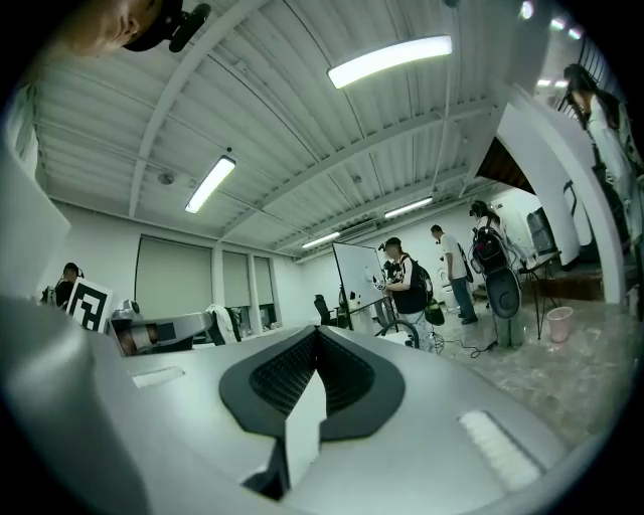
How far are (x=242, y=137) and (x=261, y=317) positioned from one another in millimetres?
3980

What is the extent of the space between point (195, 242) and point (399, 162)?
4272 mm

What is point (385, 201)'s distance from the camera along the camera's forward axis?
311.1 cm

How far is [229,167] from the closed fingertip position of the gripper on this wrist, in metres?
1.841

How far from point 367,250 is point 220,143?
2.490 meters

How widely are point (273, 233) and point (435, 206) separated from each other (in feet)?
14.658

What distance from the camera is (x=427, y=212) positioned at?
359.9 cm

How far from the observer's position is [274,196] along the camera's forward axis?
7.593 ft

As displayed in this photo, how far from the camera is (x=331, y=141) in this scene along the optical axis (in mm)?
1698

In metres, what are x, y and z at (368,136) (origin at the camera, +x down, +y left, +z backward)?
(-1.511, -0.618, -1.661)

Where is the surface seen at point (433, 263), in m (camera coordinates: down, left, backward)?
(0.316, -3.029, -3.575)

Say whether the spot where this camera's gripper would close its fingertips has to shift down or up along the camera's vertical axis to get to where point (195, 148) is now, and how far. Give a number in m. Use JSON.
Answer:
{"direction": "up", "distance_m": 1.244}

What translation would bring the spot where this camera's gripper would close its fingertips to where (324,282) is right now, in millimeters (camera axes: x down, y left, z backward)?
(851, -91, -4291)

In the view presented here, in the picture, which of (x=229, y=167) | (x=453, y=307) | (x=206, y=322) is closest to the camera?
(x=206, y=322)

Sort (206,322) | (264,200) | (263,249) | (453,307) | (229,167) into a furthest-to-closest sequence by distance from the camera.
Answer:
(263,249) > (453,307) > (264,200) > (229,167) > (206,322)

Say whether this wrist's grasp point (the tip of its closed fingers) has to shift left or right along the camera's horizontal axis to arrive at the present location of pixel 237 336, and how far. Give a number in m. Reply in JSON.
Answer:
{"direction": "left", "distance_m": 0.961}

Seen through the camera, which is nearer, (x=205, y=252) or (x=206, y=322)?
(x=206, y=322)

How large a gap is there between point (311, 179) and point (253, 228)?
1.986 metres

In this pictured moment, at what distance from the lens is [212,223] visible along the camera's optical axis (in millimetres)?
2702

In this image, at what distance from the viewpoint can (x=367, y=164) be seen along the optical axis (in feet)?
7.227

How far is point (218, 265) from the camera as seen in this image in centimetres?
297.9

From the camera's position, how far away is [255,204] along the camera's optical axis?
252.6 cm

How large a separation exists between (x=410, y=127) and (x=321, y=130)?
3.643 ft

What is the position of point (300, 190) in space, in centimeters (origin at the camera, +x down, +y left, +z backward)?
(-106.0, 37.0, -252.0)

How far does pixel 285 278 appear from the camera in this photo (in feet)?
14.934

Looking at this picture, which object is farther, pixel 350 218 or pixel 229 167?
pixel 350 218

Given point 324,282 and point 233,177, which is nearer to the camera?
point 233,177
